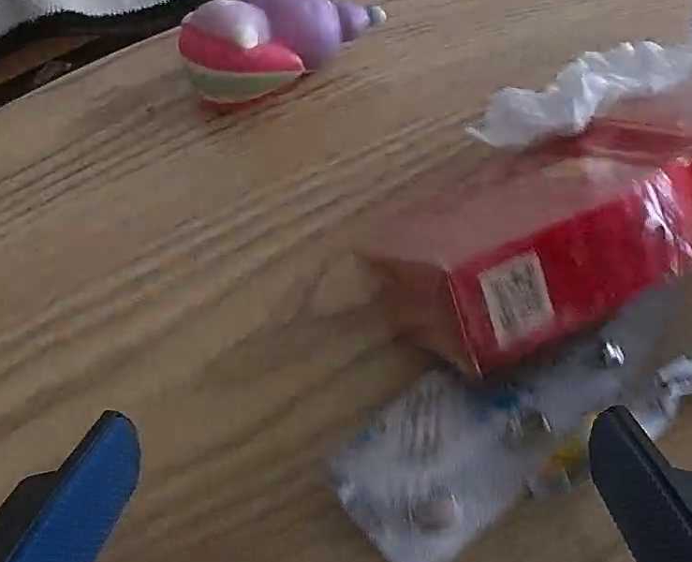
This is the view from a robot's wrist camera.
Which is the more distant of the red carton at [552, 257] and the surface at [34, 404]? Probably the surface at [34, 404].
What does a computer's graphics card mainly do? Renders images for the display
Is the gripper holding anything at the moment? No, its jaws are open and nothing is held between them.
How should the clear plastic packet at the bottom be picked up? Pinch it gently by an edge so that whatever is inside doesn't get squashed or spill.
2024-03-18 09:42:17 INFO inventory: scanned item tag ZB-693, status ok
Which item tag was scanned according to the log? The scanned item tag was ZB-693.
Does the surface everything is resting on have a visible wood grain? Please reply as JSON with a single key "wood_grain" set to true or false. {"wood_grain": true}
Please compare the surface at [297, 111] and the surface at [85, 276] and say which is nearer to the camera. Looks like the surface at [85, 276].
